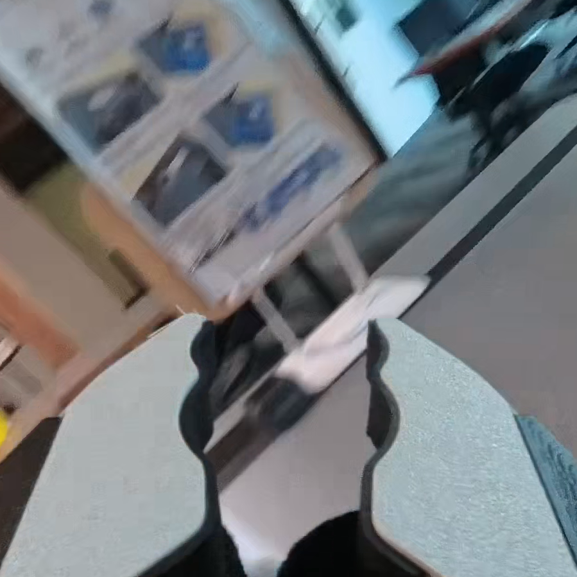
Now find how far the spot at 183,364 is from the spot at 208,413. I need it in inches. ~0.5 inches
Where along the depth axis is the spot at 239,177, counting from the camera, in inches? About 26.9 inches from the camera.
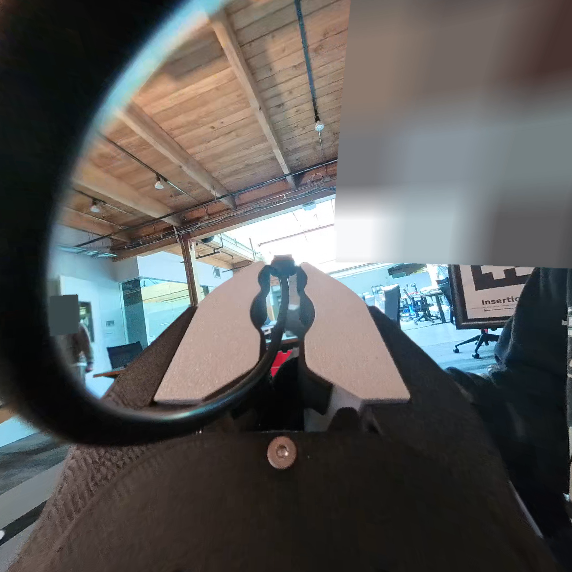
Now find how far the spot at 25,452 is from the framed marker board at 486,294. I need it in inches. ~178.5 inches
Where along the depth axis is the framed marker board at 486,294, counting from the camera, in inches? About 22.0 inches from the camera.
